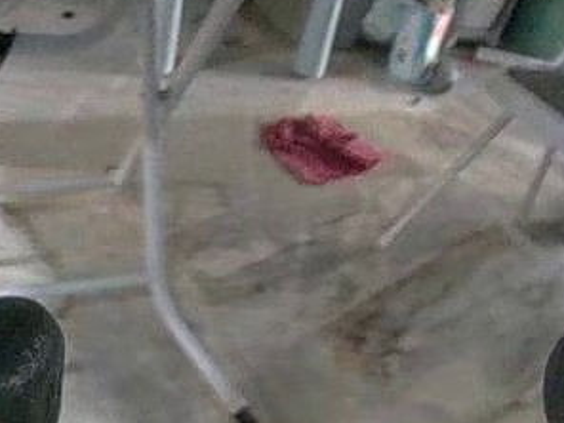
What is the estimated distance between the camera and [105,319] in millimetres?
1150

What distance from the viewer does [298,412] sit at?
43.80 inches

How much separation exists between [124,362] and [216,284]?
0.24m

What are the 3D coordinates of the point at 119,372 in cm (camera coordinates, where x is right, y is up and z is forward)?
(-23.0, -22.7, 107.3)

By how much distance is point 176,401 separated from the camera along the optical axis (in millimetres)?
1061

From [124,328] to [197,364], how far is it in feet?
0.51

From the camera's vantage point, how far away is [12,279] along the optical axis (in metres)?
1.16

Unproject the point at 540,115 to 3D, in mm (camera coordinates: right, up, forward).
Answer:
(397, 145, 1233)

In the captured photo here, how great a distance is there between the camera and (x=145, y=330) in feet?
3.79

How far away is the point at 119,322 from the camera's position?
1.15 m

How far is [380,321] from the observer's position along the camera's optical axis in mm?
1335

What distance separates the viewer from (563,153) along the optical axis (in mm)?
1208

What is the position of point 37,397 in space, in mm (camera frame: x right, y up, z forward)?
(-28, -21, 87)

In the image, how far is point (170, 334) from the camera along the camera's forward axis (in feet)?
3.82
